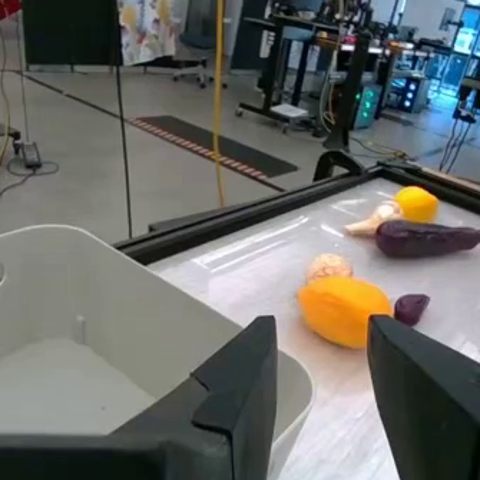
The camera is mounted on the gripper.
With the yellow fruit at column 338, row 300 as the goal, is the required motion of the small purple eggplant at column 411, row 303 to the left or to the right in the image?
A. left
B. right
A. left

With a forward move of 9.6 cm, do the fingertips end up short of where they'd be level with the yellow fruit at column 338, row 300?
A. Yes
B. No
A. Yes

